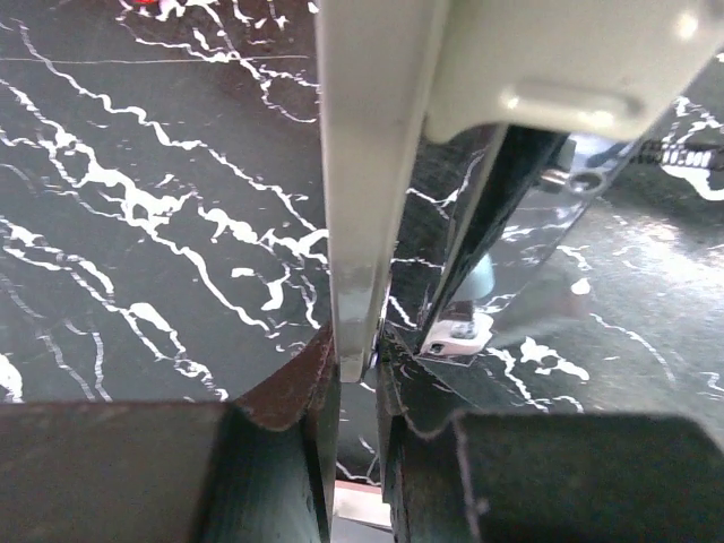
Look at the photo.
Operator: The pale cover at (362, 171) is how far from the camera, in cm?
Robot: It's roughly 5.4 cm from the lens.
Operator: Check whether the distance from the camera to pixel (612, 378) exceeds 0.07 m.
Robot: Yes
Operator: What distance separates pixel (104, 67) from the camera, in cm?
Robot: I'd say 22.8 cm.
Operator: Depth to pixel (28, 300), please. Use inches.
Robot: 10.4 in.
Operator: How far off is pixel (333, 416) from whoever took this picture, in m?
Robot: Looks like 0.100 m.
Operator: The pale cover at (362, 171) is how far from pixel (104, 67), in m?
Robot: It's about 0.240 m.
